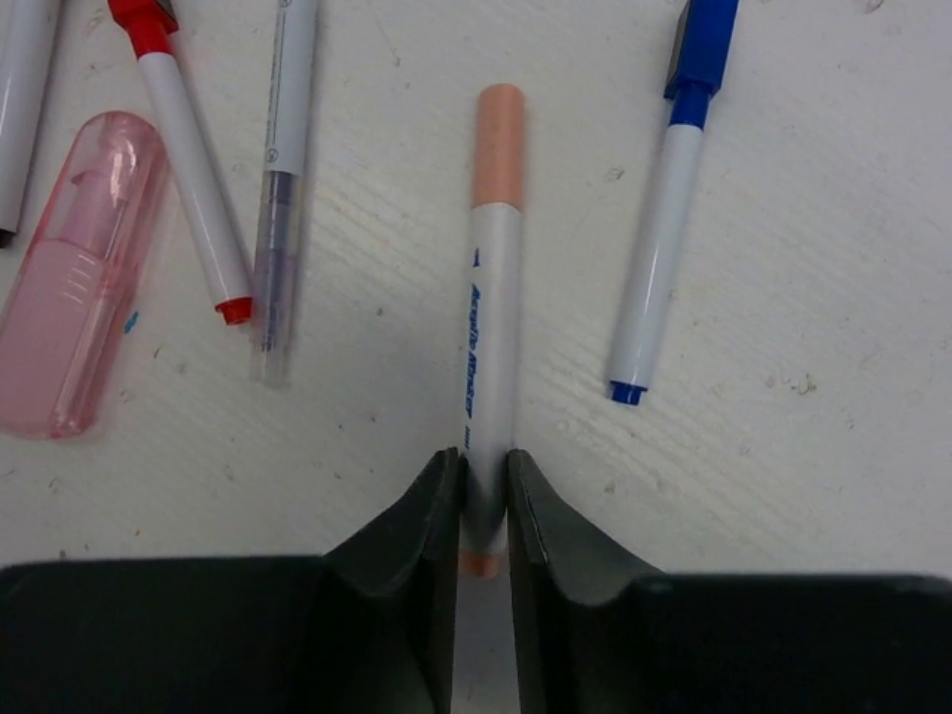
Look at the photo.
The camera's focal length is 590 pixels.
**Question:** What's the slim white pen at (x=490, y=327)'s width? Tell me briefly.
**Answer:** Somewhere near 1.3 centimetres.

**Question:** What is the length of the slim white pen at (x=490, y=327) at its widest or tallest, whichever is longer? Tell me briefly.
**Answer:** Probably 12.6 centimetres.

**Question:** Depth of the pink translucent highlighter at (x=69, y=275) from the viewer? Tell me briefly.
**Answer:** Roughly 14.4 centimetres.

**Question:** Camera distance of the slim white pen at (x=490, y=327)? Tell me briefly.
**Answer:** 14.7 centimetres from the camera.

